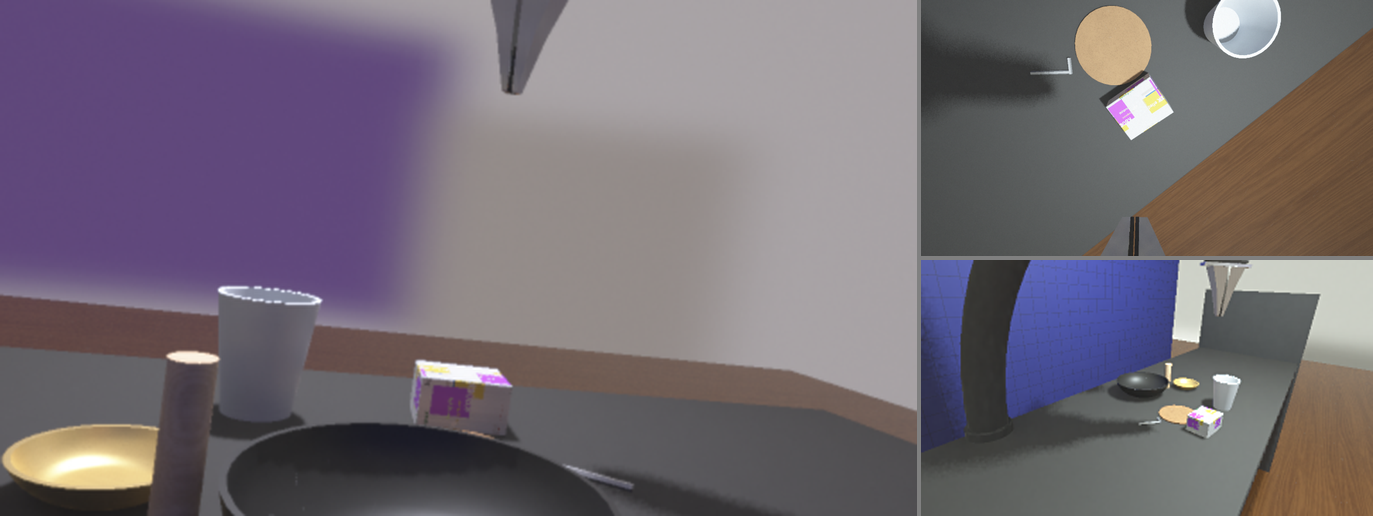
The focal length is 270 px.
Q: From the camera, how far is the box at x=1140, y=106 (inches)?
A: 13.9 inches.
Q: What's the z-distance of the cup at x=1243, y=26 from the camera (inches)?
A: 13.8 inches.
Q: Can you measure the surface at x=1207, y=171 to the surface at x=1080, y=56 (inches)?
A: 37.4 inches.
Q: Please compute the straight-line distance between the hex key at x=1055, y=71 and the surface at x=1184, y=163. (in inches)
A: 9.2 inches.
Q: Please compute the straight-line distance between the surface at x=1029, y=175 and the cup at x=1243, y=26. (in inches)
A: 14.9 inches.
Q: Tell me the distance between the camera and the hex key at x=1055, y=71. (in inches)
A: 14.5 inches.
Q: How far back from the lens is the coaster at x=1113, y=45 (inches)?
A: 14.2 inches.
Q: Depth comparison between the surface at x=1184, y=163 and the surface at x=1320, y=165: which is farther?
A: The surface at x=1320, y=165.
